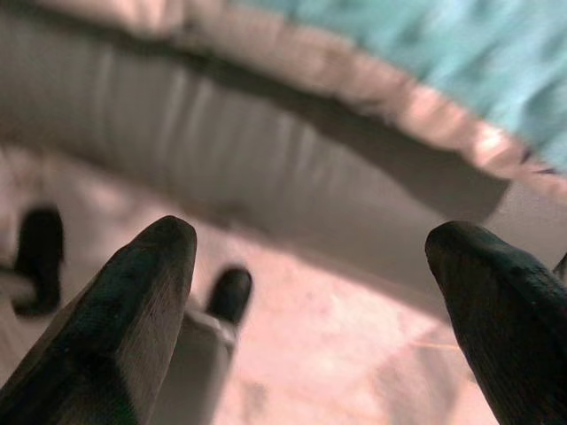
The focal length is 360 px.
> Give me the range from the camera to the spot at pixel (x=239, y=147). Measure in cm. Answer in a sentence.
The distance between the lens and the spot at pixel (x=239, y=147) is 22.6 centimetres.
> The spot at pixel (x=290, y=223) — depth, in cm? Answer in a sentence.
Measured from the camera, the spot at pixel (x=290, y=223) is 25.4 centimetres away.
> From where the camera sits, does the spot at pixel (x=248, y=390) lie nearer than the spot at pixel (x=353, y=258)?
no
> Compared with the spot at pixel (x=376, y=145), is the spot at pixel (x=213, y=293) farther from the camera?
yes
